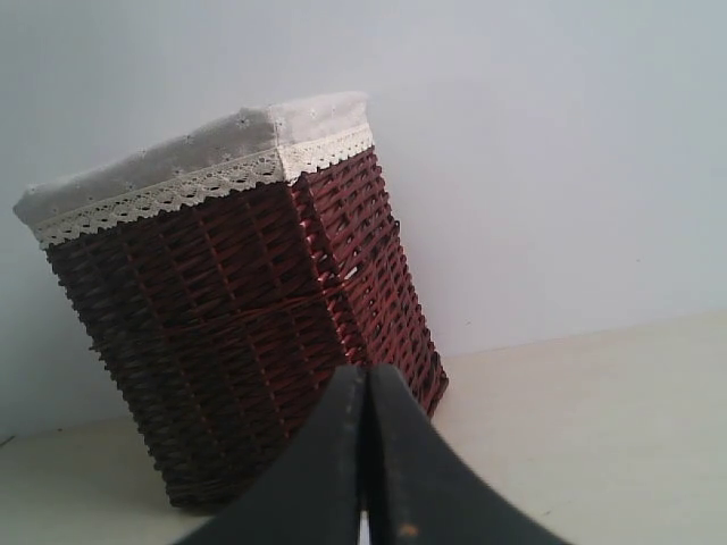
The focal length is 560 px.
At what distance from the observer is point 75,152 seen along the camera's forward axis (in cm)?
80.6

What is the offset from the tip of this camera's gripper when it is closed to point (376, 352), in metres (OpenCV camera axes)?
(0.012, 0.061, 0.397)

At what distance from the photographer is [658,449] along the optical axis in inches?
18.76

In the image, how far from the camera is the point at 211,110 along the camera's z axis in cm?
73.6

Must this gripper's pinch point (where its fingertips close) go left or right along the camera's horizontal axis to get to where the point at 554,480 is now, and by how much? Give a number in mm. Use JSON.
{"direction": "right", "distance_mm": 162}

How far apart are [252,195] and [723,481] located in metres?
0.421

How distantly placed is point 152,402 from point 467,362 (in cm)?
38.7

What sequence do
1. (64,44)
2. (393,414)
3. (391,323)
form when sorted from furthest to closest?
(64,44) → (391,323) → (393,414)

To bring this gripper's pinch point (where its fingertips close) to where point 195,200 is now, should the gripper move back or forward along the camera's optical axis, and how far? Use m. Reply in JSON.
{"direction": "forward", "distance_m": 0.347}

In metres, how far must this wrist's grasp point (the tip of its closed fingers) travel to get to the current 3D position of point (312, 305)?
0.360

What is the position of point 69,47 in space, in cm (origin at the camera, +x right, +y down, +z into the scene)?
(-38.7, -27.0, 75.1)

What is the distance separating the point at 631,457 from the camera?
1.567 ft

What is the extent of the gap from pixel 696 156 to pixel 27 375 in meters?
1.066

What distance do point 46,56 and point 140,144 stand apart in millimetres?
169

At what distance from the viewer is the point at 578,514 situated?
17.12 inches

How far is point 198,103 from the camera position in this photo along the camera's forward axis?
0.737 metres

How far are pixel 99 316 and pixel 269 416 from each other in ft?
0.640

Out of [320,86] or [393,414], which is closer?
[393,414]

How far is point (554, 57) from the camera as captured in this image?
2.048 ft

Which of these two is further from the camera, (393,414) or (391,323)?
(391,323)

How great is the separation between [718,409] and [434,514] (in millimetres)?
545

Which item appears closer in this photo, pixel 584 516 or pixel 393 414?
pixel 393 414

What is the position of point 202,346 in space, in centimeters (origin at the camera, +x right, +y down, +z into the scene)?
(-14.7, 9.0, 52.0)

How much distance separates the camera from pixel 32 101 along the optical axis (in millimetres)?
792

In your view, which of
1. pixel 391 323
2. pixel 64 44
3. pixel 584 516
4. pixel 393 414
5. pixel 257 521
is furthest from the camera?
pixel 64 44

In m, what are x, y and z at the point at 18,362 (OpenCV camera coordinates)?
(-0.594, 0.196, 0.979)

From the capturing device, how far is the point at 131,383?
1.866ft
